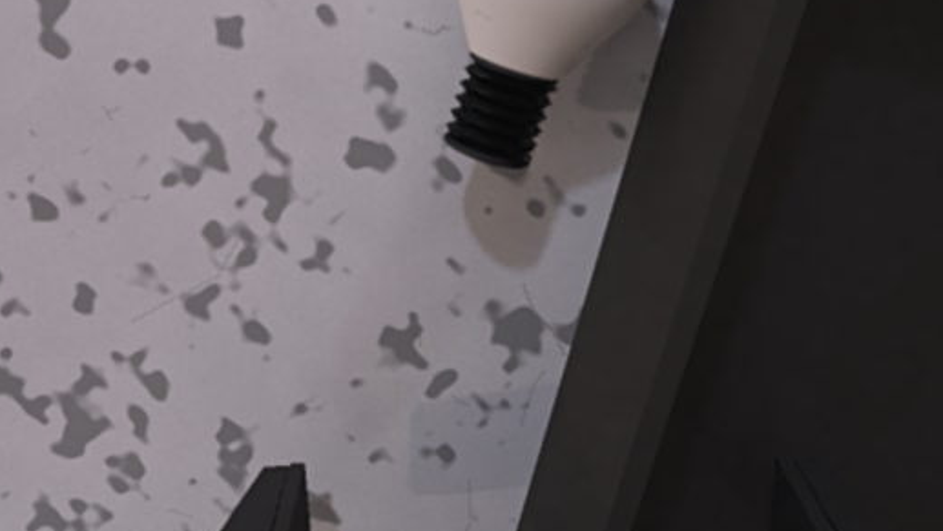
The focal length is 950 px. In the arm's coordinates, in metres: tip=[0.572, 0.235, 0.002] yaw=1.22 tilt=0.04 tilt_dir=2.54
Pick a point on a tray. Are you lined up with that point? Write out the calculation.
Tray: pixel (834, 196)
Going straight down, the gripper lands at: (531, 463)
Offset right in the picture ≈ 0.042 m
Offset up in the picture ≈ 0.043 m
Picture right, in the arm's axes = (cos(yaw), sin(yaw)) = (cos(1.22), sin(1.22)) = (0.344, 0.939)
Picture up, in the arm's axes = (-sin(yaw), cos(yaw)) = (-0.939, 0.344)
Move = offset right · picture right + offset up · picture up = 0.042 · (0.344, 0.939) + 0.043 · (-0.939, 0.344) = (-0.026, 0.054) m
New position = tip + move = (0.572, 0.235) + (-0.026, 0.054) = (0.546, 0.289) m
Distance to move = √((-0.026)² + 0.054²) = 0.060 m
Lined up (within 0.02 m)? 0.060 ≥ 0.02, so no
